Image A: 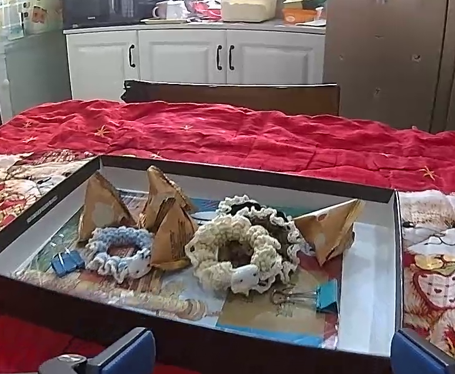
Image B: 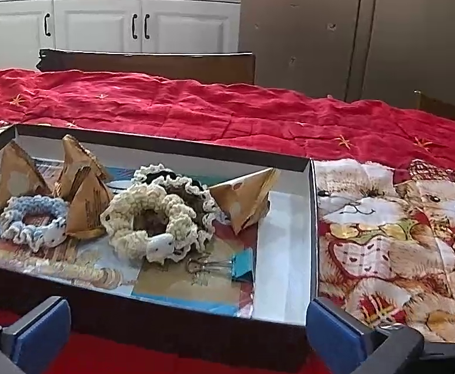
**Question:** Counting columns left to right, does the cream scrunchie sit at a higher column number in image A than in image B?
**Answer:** yes

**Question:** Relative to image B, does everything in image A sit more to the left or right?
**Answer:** right

